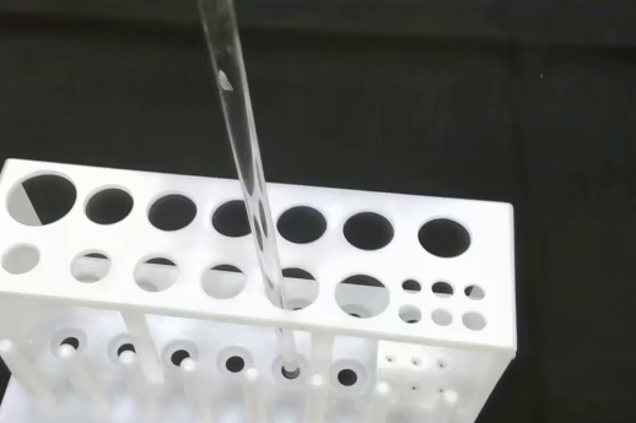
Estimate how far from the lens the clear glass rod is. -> 17.4 centimetres
